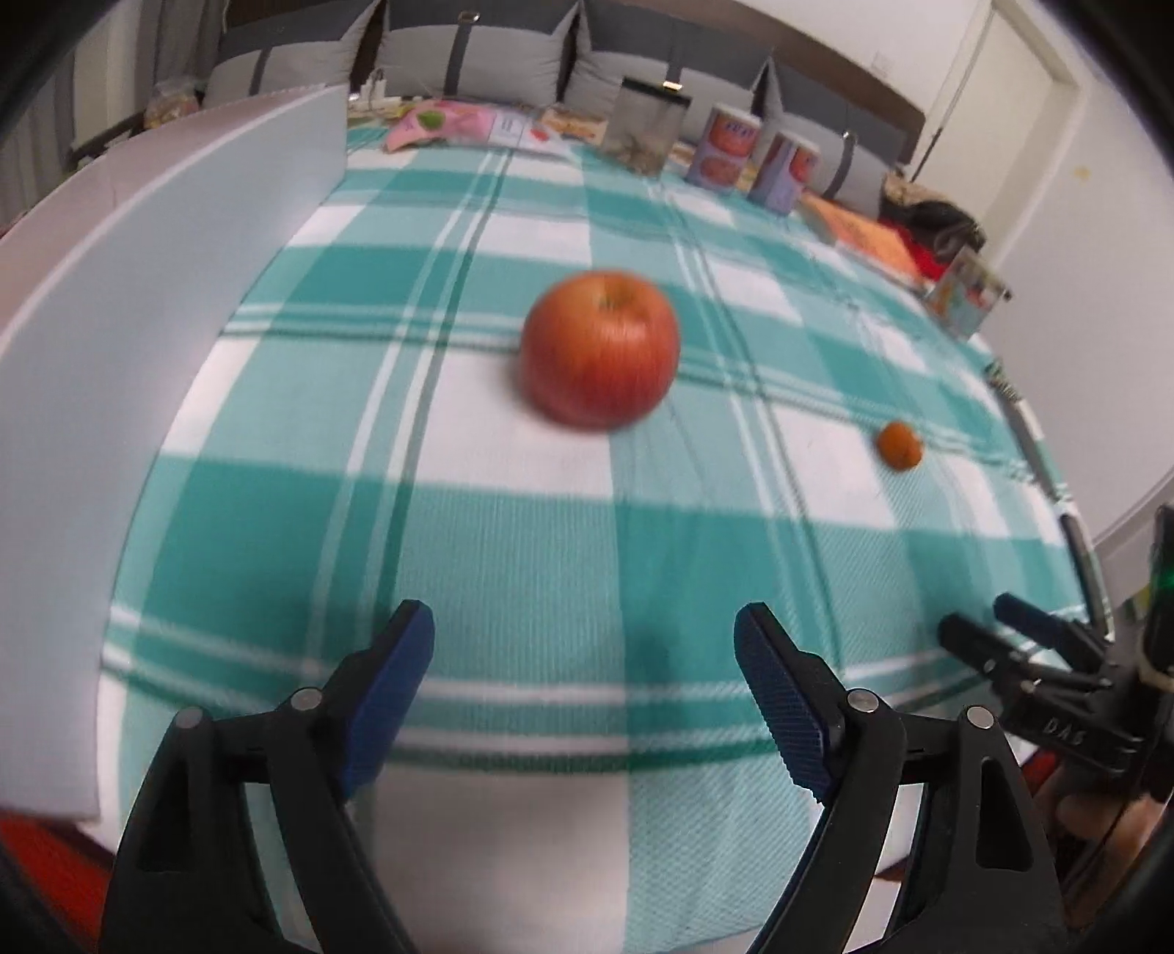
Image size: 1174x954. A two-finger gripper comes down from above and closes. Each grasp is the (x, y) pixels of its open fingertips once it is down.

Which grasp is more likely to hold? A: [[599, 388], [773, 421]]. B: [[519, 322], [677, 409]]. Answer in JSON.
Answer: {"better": "B", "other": "finger_hits_object"}

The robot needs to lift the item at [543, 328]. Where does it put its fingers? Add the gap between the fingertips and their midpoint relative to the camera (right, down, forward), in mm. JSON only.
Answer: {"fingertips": [[497, 331], [693, 396]], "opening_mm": 86, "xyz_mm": [6, -52, 183]}

